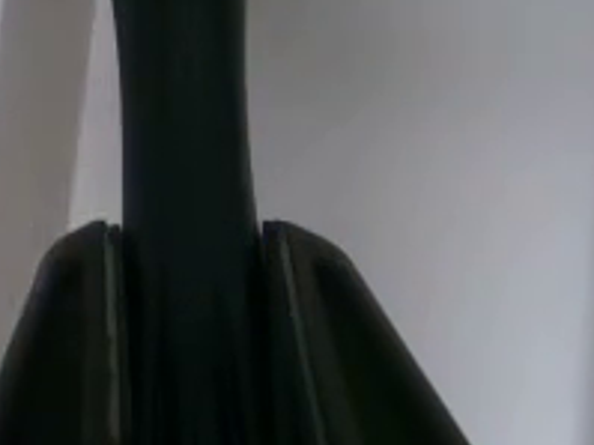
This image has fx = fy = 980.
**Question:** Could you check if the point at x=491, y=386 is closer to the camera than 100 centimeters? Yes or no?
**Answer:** yes

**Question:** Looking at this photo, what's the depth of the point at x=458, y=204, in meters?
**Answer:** 0.602 meters

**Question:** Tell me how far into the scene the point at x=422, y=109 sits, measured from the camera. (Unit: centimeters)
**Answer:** 59.8 centimeters

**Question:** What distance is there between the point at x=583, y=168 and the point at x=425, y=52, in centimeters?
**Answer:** 11.3 centimeters

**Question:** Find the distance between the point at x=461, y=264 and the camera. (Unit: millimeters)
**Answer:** 600 millimeters

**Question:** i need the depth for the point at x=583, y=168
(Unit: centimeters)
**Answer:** 60.0 centimeters

